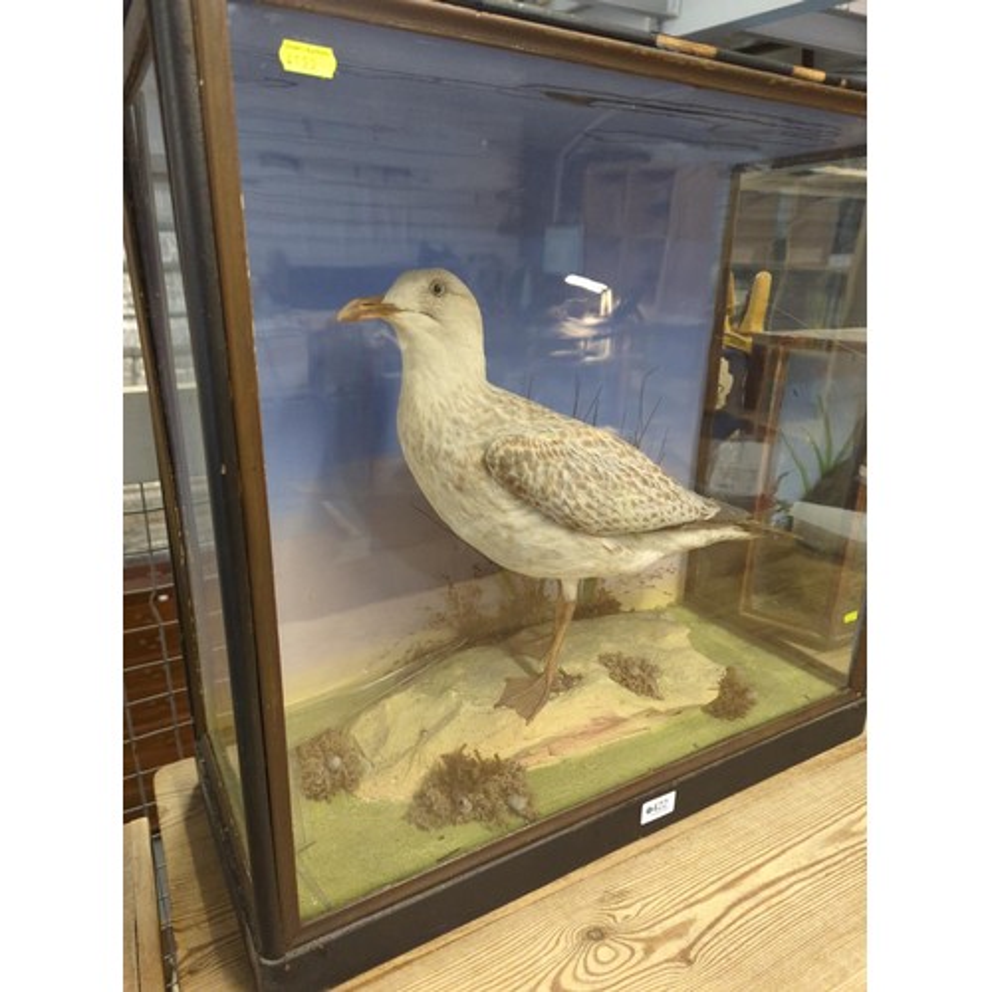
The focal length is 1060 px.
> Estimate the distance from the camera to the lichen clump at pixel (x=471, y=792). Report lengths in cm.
~96.8 cm.
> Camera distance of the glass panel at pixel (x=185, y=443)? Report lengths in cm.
~85.9 cm.
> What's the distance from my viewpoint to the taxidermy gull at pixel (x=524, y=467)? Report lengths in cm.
~94.3 cm.
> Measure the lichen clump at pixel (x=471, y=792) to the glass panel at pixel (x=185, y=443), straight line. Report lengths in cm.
~40.2 cm.
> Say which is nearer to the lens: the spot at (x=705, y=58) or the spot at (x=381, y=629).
The spot at (x=705, y=58).
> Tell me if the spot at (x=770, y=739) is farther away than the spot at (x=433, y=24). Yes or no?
Yes.
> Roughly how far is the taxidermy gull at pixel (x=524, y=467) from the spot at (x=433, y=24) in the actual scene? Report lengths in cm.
~37.0 cm.
